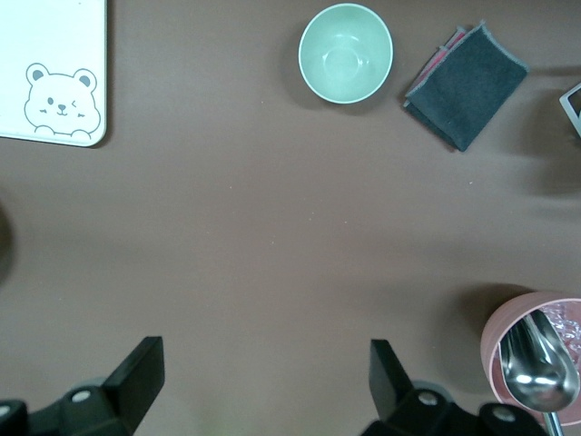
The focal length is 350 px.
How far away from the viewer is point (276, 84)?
1.662 ft

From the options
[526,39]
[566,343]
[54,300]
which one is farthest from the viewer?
[54,300]

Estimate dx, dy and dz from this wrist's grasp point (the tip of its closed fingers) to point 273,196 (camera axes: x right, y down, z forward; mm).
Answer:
(-18, -95, 377)

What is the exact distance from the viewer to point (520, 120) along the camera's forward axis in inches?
19.84

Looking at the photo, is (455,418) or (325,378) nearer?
(455,418)

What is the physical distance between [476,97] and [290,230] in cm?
32.5

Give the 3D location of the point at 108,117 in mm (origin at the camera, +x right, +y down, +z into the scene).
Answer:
(-277, -153, 525)

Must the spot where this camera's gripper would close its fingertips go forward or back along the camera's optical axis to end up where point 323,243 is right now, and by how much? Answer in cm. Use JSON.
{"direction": "forward", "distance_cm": 38.9}

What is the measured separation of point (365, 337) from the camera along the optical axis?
0.584 metres

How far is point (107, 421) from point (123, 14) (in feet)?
1.849

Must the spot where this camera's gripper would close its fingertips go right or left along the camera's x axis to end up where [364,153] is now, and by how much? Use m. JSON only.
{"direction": "right", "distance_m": 0.117}

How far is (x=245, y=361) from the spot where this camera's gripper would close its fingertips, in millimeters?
479

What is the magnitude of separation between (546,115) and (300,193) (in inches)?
14.61

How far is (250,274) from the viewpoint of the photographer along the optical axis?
568 mm

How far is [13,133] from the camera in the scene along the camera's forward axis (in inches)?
20.98

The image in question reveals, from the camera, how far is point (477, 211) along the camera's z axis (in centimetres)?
53.3

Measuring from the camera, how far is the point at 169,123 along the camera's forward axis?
1.719 feet

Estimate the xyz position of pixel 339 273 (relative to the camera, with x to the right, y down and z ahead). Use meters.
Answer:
(0.075, 0.087, 0.562)

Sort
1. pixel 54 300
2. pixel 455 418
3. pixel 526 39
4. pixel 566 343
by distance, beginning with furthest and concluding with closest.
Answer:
pixel 54 300 → pixel 566 343 → pixel 526 39 → pixel 455 418

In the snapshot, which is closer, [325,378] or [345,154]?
[345,154]

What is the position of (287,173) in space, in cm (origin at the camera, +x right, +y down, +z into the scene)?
(-0.8, -7.0, 53.3)

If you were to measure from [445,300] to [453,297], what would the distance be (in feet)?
0.045

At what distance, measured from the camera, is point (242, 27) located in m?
0.492

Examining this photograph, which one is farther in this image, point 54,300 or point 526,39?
point 54,300

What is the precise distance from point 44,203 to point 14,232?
2.96 inches

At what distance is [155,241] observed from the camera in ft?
1.846

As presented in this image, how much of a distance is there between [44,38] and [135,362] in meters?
0.578
